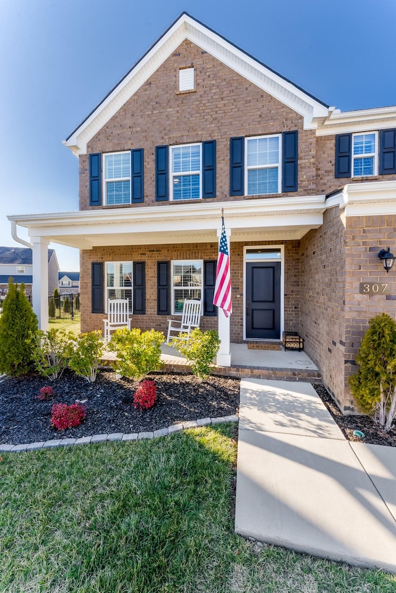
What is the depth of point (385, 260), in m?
3.484
